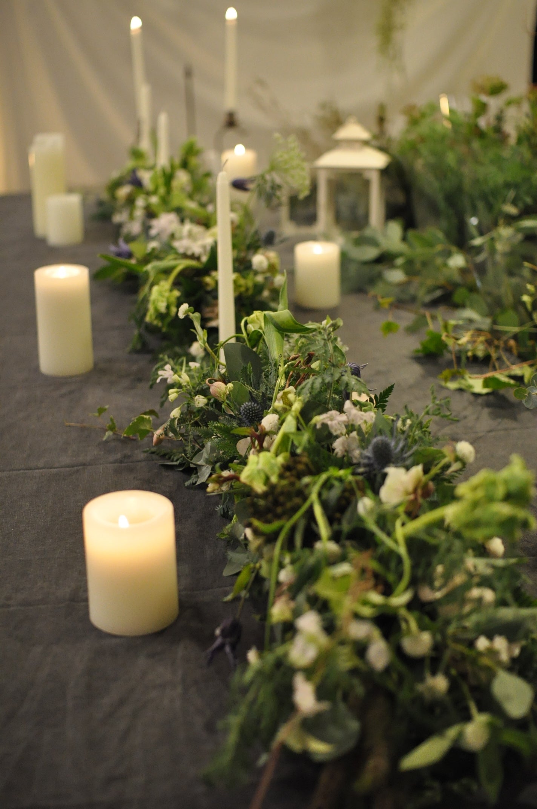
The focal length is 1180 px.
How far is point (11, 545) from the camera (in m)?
1.15
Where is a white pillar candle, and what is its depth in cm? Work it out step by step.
Pixel: (224, 257)
Edges: (222, 171), (227, 338)
Size in the image = sqrt((227 - 222)^2 + (338 - 171)^2) = 167 px
Real size: about 18.6 cm
Distance from the camera = focal length * real size / size in the image = 1180 * 18.6 / 167 = 131.4 cm
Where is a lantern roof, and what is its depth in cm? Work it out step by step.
Pixel: (353, 149)
Edges: (315, 160), (385, 152)
Size in the image = sqrt((385 - 315)^2 + (160 - 152)^2) = 70 px
Real size: about 11.8 cm
Distance from the camera = focal length * real size / size in the image = 1180 * 11.8 / 70 = 198.9 cm
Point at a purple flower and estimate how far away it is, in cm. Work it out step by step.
Pixel: (226, 641)
Edges: (208, 665), (234, 618)
Size in the image = sqrt((234 - 208)^2 + (665 - 618)^2) = 54 px
Real size: about 4.6 cm
Distance from the camera = focal length * real size / size in the image = 1180 * 4.6 / 54 = 100.5 cm
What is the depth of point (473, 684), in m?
0.97
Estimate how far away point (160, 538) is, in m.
1.03
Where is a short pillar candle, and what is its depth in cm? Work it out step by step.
Pixel: (131, 563)
Edges: (126, 492), (134, 634)
Size in the image = sqrt((134 - 126)^2 + (634 - 492)^2) = 142 px
Real size: about 12.6 cm
Distance from the camera = focal length * real size / size in the image = 1180 * 12.6 / 142 = 104.7 cm
